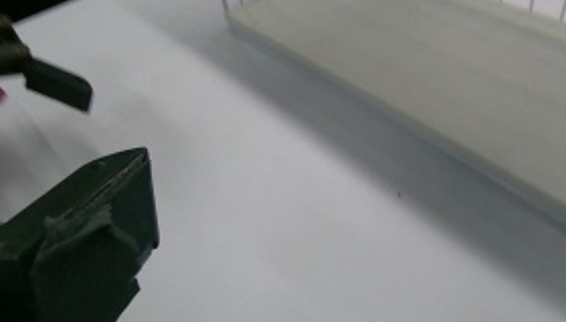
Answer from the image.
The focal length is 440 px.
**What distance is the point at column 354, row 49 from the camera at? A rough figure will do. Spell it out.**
thirty-two centimetres

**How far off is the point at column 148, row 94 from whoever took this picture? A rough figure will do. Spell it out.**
thirty-six centimetres

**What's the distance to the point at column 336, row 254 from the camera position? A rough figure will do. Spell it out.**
twenty-four centimetres

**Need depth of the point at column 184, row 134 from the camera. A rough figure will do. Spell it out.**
thirty-two centimetres

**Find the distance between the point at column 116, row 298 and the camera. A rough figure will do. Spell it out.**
eight centimetres

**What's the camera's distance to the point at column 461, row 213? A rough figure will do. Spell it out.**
twenty-four centimetres

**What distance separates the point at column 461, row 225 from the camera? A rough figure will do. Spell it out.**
twenty-three centimetres

